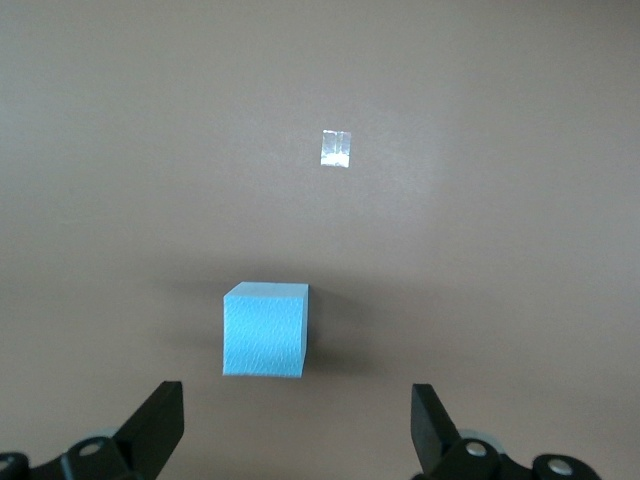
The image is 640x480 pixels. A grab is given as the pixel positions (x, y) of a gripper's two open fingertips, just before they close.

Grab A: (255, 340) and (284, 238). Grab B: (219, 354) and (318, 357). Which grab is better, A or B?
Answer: B

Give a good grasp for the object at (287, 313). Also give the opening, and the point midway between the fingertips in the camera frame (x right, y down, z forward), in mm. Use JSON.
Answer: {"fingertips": [[220, 324], [317, 326]], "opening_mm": 79, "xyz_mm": [-44, 65, 311]}

